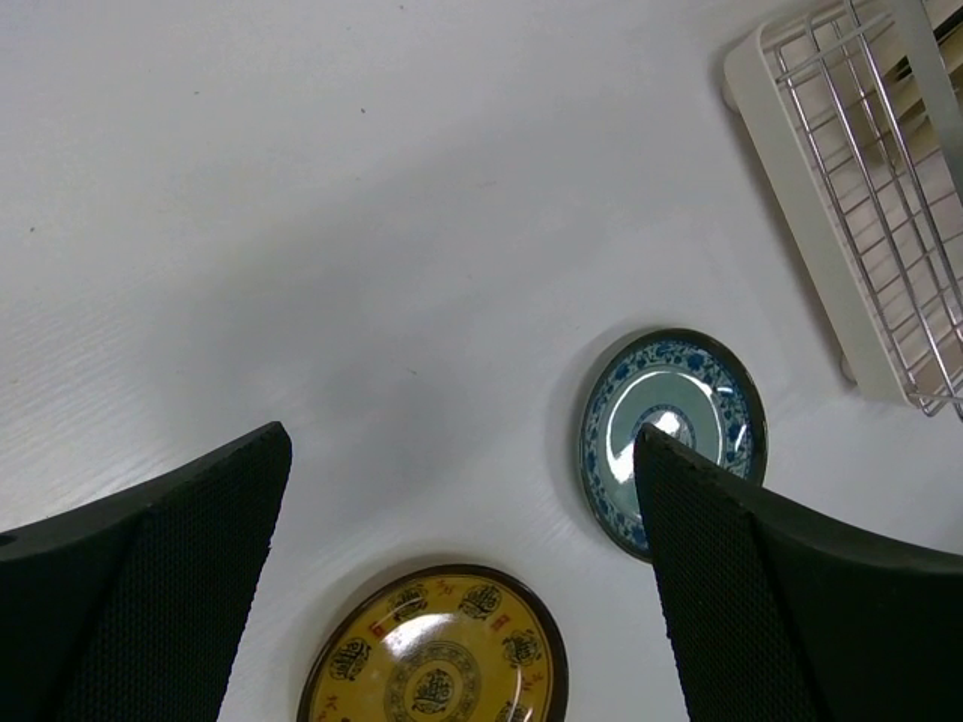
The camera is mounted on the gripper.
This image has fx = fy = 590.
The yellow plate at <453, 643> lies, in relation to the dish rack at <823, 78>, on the left side of it in the image.
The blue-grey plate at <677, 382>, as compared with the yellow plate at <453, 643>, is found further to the right in the image.
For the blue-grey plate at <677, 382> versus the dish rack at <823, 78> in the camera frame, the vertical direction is down.
